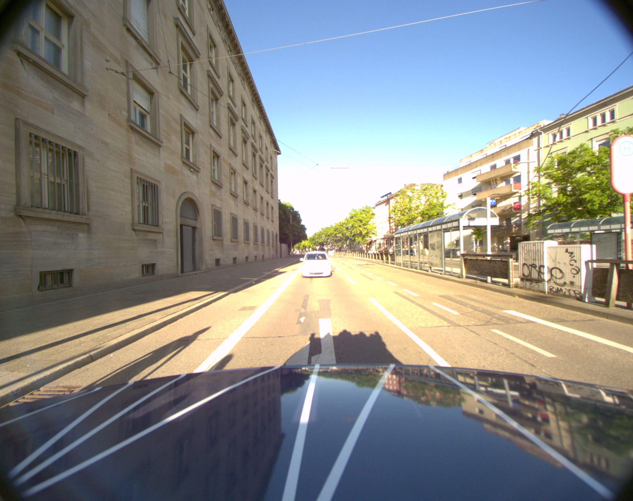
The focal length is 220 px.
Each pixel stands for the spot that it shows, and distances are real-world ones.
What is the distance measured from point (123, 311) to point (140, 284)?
12.5 feet

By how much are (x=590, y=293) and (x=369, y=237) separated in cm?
5947

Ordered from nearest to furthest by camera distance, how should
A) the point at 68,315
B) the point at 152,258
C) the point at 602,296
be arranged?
the point at 602,296, the point at 68,315, the point at 152,258

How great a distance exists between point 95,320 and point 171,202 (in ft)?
25.1

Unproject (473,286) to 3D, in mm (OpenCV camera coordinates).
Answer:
(5813, 1254, 8319)

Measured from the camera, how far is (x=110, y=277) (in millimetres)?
7919

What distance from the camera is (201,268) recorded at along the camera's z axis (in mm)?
14097

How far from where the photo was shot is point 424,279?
37.2 ft

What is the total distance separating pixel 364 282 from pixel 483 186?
36334mm

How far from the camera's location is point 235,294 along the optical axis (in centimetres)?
896

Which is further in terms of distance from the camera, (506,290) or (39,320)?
(506,290)

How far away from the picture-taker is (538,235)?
2836cm

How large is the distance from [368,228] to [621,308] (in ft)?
195

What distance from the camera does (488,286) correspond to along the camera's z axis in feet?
26.6

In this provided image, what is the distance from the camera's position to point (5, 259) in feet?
17.3

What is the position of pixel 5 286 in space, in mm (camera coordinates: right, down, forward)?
(-7419, 783, 5290)

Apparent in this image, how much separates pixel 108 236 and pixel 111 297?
2.16 metres

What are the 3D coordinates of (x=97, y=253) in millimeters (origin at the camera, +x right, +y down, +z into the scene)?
(-7418, 5, 7489)

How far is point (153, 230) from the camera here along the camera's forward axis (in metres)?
9.84

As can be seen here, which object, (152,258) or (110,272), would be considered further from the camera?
(152,258)

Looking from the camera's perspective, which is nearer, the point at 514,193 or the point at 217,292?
the point at 217,292

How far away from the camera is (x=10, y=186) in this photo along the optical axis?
5417 mm

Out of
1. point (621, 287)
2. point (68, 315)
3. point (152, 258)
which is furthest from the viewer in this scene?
point (152, 258)
